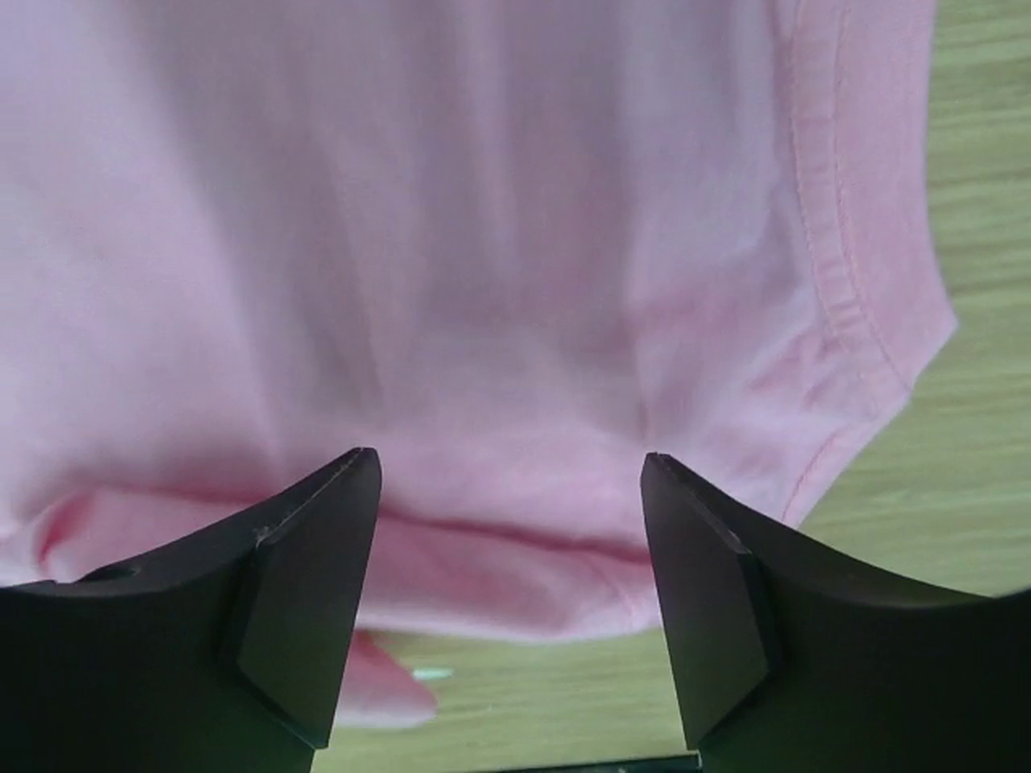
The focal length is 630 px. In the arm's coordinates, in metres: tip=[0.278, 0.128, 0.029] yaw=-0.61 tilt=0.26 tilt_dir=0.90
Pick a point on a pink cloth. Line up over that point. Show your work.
Pink cloth: at (513, 245)
Going straight down, the gripper lands at: (506, 410)
Gap right in the picture ≈ 0.002 m
Gap up in the picture ≈ 0.046 m
Picture right, in the arm's axes = (cos(yaw), sin(yaw)) = (cos(-0.61), sin(-0.61)) = (0.820, -0.573)
Picture up, in the arm's axes = (-sin(yaw), cos(yaw)) = (0.573, 0.820)
Move = gap right × picture right + gap up × picture up = 0.002 × (0.820, -0.573) + 0.046 × (0.573, 0.820) = (0.028, 0.037) m
Target = tip + move = (0.278, 0.128) + (0.028, 0.037) = (0.306, 0.165) m
Distance to move = √(0.028² + 0.037²) = 0.046 m
Lined up already (within 0.02 m)? 0.046 ≥ 0.02, so no
